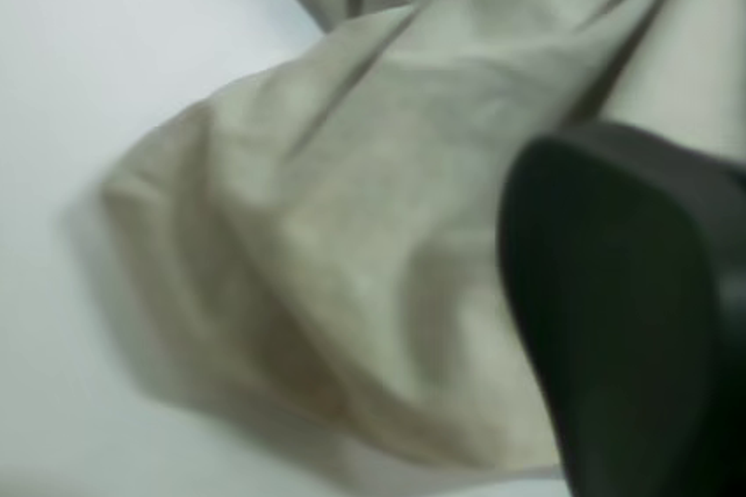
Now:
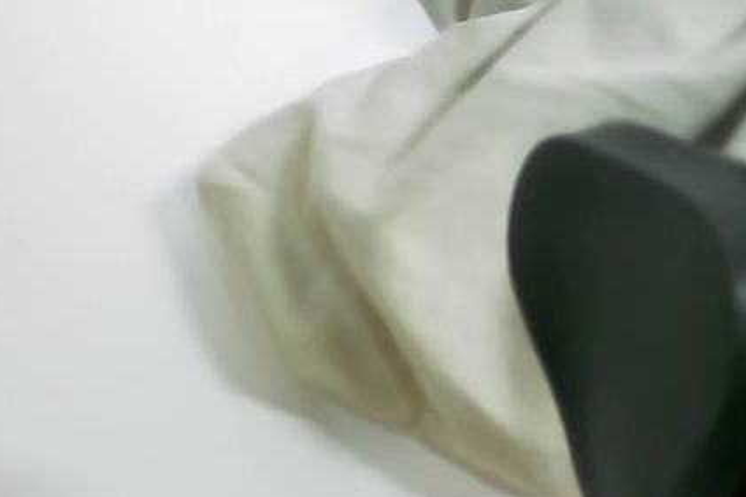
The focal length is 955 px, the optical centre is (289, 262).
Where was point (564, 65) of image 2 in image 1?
[450, 48]
